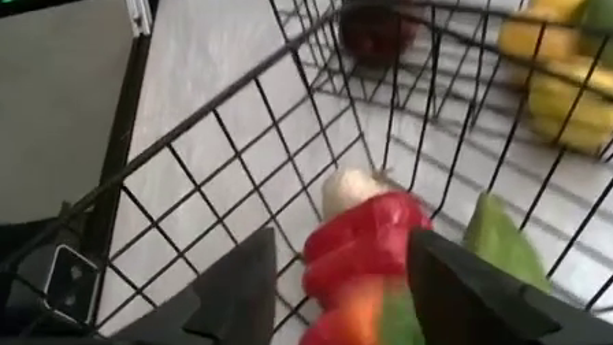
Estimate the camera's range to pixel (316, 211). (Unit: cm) 31.8 centimeters
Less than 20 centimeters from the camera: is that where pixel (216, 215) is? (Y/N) N
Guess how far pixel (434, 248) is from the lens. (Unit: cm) 9.6 centimeters
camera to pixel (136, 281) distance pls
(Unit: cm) 30.6 centimeters
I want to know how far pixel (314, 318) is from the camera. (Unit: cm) 27.1 centimeters
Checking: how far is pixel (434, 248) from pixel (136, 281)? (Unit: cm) 26.4 centimeters
